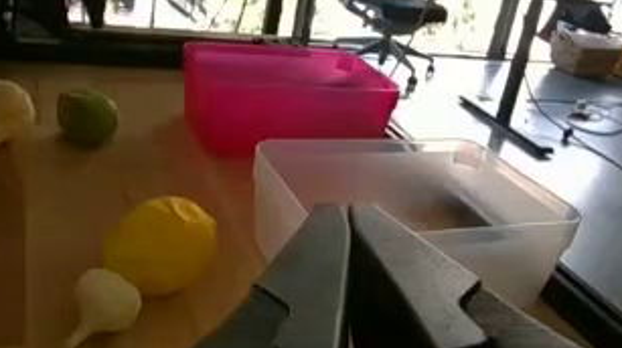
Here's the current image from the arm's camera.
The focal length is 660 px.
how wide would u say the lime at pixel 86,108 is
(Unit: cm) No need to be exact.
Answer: 4 cm
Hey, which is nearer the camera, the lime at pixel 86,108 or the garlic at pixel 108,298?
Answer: the garlic
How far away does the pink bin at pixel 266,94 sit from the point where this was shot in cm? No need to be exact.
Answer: 55 cm
